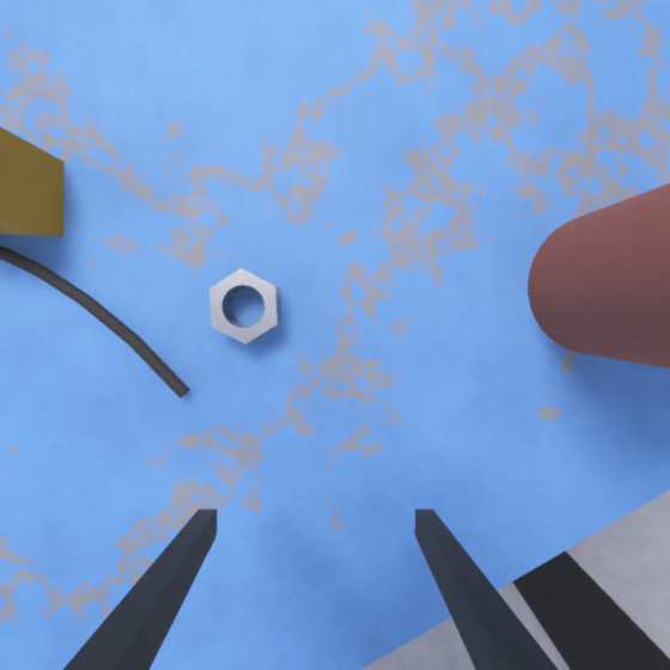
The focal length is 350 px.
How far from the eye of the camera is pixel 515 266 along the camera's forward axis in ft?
0.620

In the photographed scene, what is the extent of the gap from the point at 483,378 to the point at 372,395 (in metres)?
0.061

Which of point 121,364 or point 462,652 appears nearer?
point 121,364

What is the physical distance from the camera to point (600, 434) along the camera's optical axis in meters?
0.196

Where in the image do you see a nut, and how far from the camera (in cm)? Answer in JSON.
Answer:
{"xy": [226, 297], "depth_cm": 17.7}

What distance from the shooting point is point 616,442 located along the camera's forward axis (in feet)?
0.644

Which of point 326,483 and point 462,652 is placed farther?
point 462,652

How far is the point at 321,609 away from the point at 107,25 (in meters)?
0.331

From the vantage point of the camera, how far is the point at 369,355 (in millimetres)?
192

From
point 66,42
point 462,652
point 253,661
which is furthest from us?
point 462,652

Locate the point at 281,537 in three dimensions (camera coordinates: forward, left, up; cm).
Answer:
(19.9, 3.0, -11.4)

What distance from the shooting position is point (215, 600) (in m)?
0.201

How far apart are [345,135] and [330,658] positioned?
0.953 ft

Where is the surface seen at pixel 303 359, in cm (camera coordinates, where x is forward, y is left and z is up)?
(19.2, 1.7, -1.3)

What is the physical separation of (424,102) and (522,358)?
0.144 meters

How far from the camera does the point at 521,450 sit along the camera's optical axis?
0.196m

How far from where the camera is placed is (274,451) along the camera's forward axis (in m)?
0.195

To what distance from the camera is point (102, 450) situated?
7.66 inches
